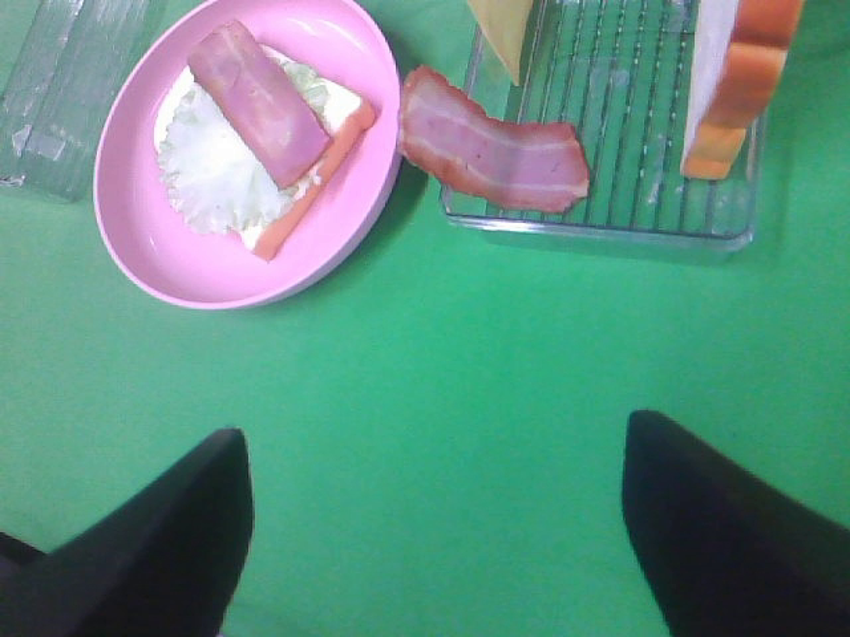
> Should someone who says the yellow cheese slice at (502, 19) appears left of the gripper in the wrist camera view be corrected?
yes
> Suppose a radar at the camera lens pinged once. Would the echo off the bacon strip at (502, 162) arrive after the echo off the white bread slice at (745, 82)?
yes
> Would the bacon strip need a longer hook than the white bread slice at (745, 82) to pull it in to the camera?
yes
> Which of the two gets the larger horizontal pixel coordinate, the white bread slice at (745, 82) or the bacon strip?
the white bread slice
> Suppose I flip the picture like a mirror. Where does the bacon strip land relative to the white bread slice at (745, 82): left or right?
right
